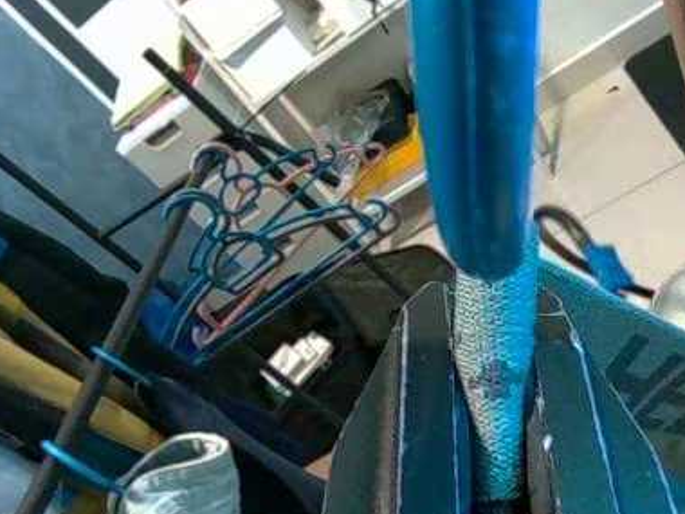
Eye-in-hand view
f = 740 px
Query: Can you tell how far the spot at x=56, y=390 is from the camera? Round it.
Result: roughly 0.64 metres
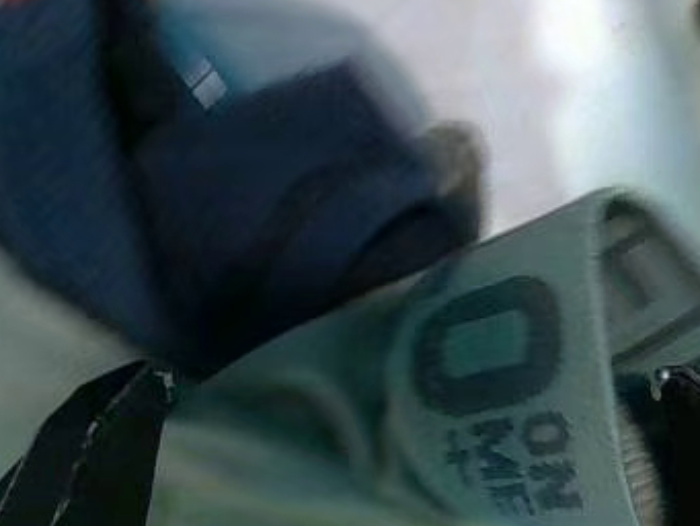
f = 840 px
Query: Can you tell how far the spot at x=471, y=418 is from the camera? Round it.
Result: roughly 0.10 metres
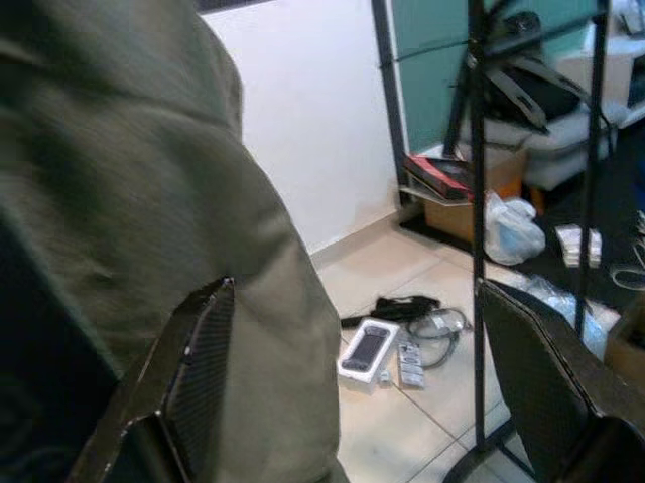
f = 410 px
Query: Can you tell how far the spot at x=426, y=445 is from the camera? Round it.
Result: roughly 0.98 metres
